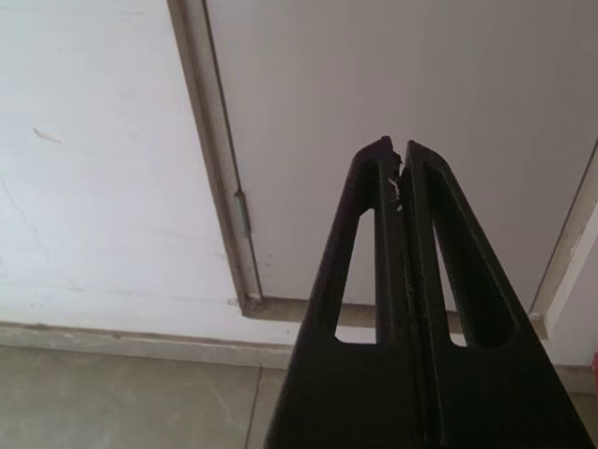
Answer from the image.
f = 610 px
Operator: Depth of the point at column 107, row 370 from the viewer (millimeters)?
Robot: Approximately 1300 mm.
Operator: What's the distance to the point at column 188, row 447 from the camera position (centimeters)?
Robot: I'd say 119.1 cm.
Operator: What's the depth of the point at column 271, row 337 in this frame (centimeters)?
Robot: 121.1 cm from the camera.
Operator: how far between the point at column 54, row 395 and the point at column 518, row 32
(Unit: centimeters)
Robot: Estimated: 110.4 cm.
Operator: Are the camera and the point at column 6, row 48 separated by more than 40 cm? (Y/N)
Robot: Y
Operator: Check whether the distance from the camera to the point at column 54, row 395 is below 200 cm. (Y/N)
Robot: Y
